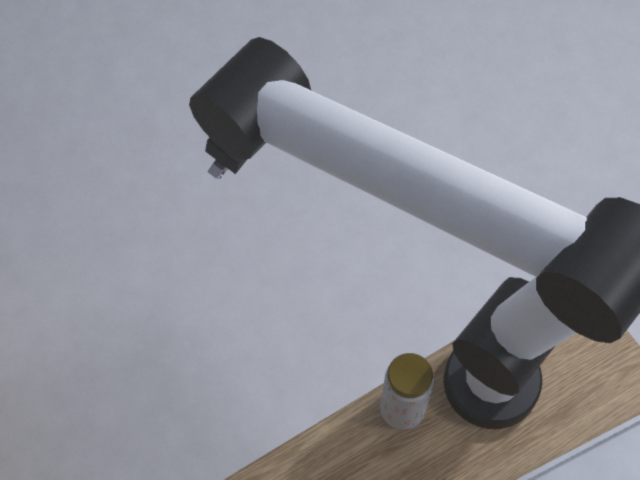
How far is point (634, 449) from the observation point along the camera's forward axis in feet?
5.52

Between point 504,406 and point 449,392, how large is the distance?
0.08 metres

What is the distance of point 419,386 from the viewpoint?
1567 mm

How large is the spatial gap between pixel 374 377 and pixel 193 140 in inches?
29.02

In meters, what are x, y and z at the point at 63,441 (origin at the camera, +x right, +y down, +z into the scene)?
(-0.546, 0.429, 2.479)

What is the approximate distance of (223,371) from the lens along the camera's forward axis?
8.369 feet

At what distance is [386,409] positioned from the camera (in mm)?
1653

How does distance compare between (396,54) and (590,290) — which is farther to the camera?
(396,54)

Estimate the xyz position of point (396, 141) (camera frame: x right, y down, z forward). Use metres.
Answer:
(0.090, -0.115, 1.365)

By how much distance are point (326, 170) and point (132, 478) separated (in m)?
1.24

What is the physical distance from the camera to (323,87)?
2882mm

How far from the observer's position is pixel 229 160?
5.319 feet

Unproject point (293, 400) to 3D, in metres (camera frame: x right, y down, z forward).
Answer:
(-0.057, 0.348, 2.522)

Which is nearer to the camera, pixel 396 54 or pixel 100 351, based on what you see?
pixel 100 351

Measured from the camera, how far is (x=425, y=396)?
1.58 meters

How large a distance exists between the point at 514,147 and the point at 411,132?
251 mm

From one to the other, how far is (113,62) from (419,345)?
41.50 inches

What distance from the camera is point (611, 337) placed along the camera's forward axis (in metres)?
1.24

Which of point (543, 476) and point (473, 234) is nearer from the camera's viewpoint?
point (473, 234)

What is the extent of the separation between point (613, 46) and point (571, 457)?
1.55m

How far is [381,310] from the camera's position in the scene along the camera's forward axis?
8.588ft

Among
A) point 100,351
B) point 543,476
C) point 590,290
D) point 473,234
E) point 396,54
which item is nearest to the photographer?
point 590,290

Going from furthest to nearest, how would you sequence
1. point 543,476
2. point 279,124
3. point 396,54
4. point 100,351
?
point 396,54
point 100,351
point 543,476
point 279,124
